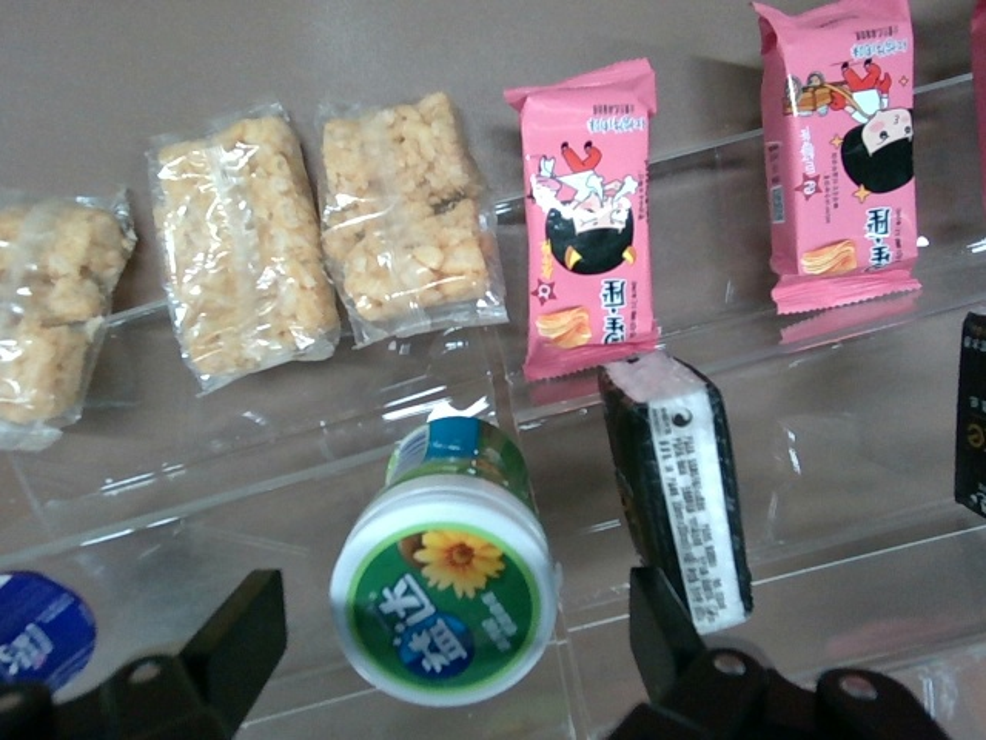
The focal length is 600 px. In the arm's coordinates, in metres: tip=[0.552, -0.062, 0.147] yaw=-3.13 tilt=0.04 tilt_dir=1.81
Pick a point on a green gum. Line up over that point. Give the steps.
Green gum: pixel (444, 585)
Going straight down, the gripper lands at: (462, 574)
Gap right in the image ≈ -0.003 m
Gap up in the image ≈ 0.006 m
Image right, in the arm's axes = (cos(yaw), sin(yaw)) = (cos(-3.13), sin(-3.13)) = (-1.000, -0.012)
Image up, in the arm's axes = (-sin(yaw), cos(yaw)) = (0.012, -1.000)
Move = gap right × image right + gap up × image up = -0.003 × (-1.000, -0.012) + 0.006 × (0.012, -1.000) = (0.003, -0.006) m
Goal = tip + move = (0.552, -0.062) + (0.003, -0.006) = (0.555, -0.068) m
Distance to move = √(0.003² + (-0.006)²) = 0.007 m
Lined up before the move (within 0.02 m)? 0.007 < 0.02, so yes
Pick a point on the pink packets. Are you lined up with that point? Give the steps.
Pink packets: pixel (592, 208)
Going straight down, the gripper lands at: (462, 574)
Gap right in the image ≈ 0.047 m
Gap up in the image ≈ 0.100 m
Image right, in the arm's axes = (cos(yaw), sin(yaw)) = (cos(-3.13), sin(-3.13)) = (-1.000, -0.012)
Image up, in the arm's axes = (-sin(yaw), cos(yaw)) = (0.012, -1.000)
Move = gap right × image right + gap up × image up = 0.047 × (-1.000, -0.012) + 0.100 × (0.012, -1.000) = (-0.046, -0.101) m
Goal = tip + move = (0.552, -0.062) + (-0.046, -0.101) = (0.506, -0.163) m
Distance to move = √((-0.046)² + (-0.101)²) = 0.111 m
Lined up (within 0.02 m)? 0.111 ≥ 0.02, so no
